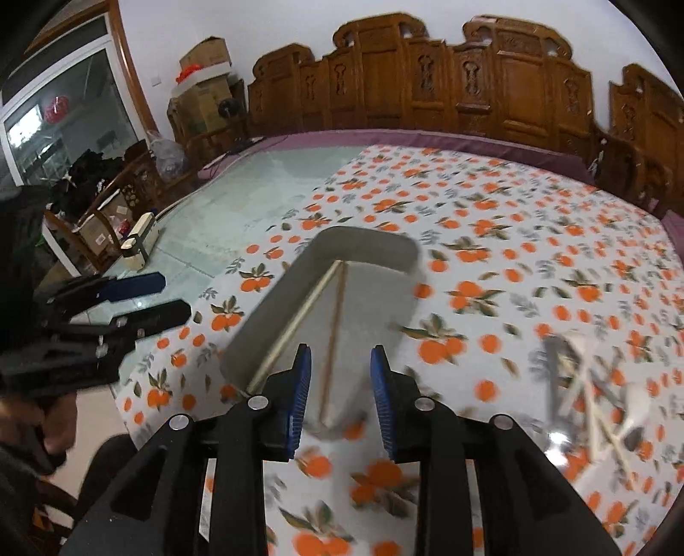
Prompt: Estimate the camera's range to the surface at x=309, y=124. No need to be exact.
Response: It's 54 inches away.

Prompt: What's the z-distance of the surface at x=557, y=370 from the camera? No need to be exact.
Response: 7 inches.

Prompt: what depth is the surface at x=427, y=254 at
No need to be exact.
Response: 13 inches.

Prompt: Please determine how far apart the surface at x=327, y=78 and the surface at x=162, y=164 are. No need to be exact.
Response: roughly 48 inches

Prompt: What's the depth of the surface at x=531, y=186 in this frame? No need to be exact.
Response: Maybe 15 inches.

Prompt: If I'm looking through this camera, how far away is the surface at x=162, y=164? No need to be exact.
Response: It's roughly 53 inches from the lens.

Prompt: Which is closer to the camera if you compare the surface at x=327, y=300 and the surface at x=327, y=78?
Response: That would be the surface at x=327, y=300.

